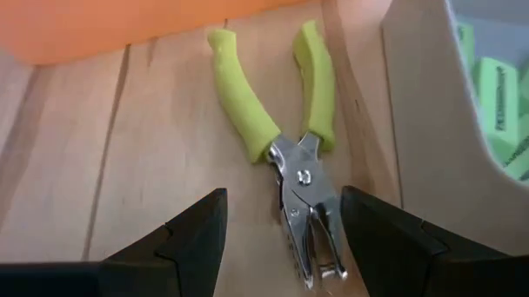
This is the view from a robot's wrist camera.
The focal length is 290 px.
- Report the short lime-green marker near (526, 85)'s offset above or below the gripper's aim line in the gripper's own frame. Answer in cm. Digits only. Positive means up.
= 4
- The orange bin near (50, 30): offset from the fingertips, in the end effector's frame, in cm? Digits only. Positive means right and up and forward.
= -11, 6, 5
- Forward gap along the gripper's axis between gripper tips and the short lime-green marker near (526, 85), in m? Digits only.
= 0.08
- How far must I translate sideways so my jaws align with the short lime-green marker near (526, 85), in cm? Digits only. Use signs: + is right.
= 14
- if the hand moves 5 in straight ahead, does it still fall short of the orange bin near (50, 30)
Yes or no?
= No
